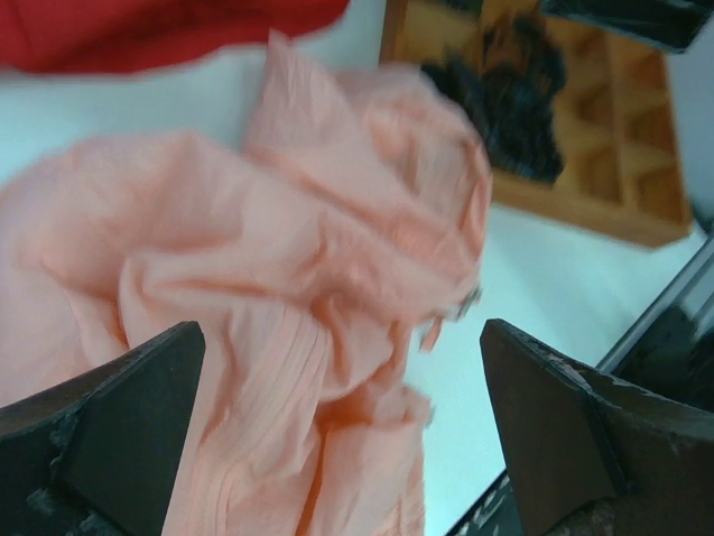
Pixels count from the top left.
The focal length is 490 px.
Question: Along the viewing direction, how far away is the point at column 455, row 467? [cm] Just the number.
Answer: 39.2

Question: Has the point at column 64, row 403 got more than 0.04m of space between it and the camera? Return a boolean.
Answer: True

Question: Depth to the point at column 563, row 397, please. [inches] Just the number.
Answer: 3.7

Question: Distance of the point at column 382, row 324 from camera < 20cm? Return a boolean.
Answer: False

